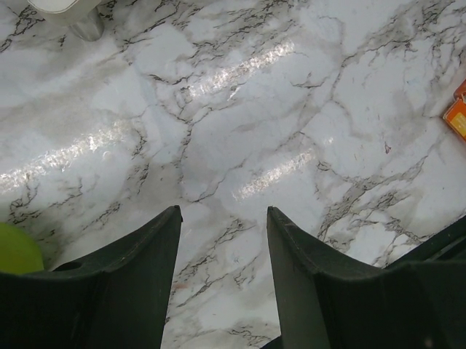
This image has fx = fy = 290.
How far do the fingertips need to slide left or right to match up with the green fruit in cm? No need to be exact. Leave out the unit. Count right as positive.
-12
